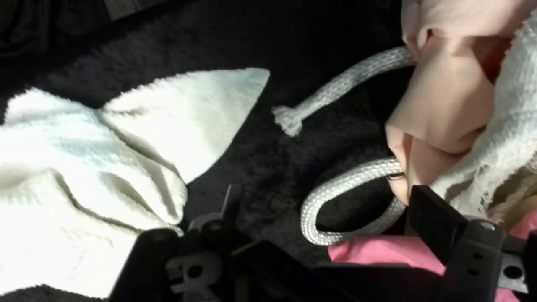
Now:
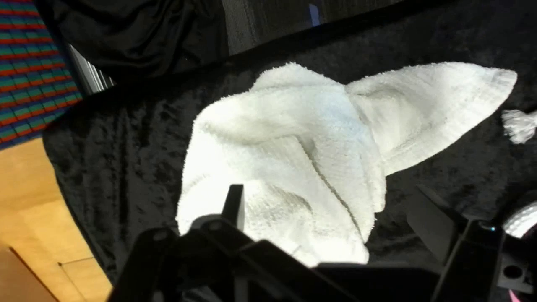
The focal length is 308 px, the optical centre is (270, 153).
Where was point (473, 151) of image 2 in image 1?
[261, 146]
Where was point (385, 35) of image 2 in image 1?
[132, 46]
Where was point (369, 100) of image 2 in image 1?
[131, 118]
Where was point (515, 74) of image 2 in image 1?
[267, 73]
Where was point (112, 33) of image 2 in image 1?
out of view
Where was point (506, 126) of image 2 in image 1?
[276, 121]
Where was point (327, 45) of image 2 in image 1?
[75, 62]
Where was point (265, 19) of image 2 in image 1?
out of view
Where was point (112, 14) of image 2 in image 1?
out of view
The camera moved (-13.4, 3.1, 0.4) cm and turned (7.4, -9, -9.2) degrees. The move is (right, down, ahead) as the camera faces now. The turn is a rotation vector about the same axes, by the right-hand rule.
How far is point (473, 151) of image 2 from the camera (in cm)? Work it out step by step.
In image 1: (261, 146)
Lens distortion: small
With the camera's turn undone = (261, 146) rotated by (-7.4, 9, 9.2) degrees = (308, 188)
Parallax in x = 308 - 473 = -165 px
Pixels from centre = 308 - 270 = 38 px
Depth = (focal length × move right - pixels from centre × move ahead) / parallax = (308 × (-13.4) - 38 × 0.4) / (-165) = (-4127.2 - 15.2) / (-165) = -4142.4 / (-165) = 25.1 cm
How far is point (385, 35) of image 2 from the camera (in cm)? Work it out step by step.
In image 1: (132, 46)
Lens distortion: small
With the camera's turn undone = (132, 46) rotated by (-7.4, 9, 9.2) degrees = (204, 78)
Parallax in x = 204 - 385 = -181 px
Pixels from centre = 204 - 270 = -66 px
Depth = (focal length × move right - pixels from centre × move ahead) / parallax = (308 × (-13.4) - (-66) × 0.4) / (-181) = (-4127.2 - (-26.4)) / (-181) = -4100.8 / (-181) = 22.7 cm
